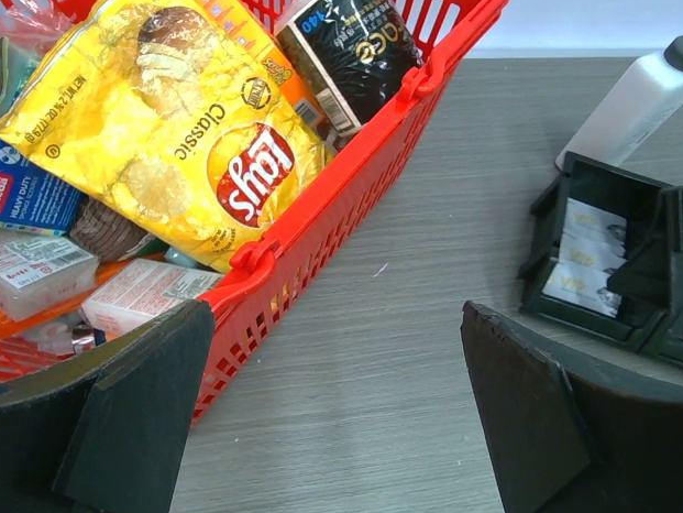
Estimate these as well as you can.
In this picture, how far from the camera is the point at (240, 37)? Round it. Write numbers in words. thirty-seven centimetres
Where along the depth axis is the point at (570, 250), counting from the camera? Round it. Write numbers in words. forty-seven centimetres
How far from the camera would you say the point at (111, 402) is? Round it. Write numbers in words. eight centimetres
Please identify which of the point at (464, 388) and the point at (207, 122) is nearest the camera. the point at (207, 122)
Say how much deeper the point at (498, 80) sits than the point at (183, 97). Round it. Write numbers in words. thirty centimetres
